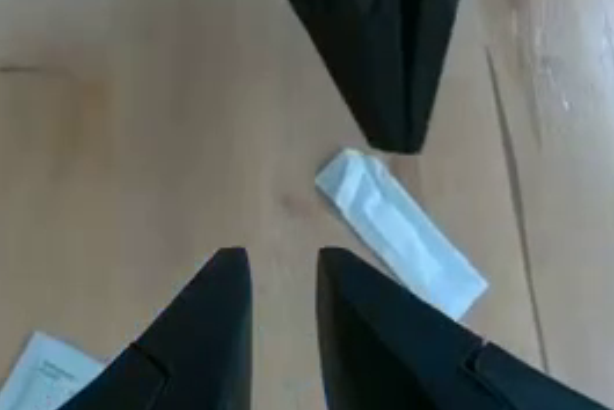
what depth is the white strip at (357, 184) at
23.4 centimetres.

What's the biggest dimension of the white strip at (357, 184)?
6.1 centimetres.

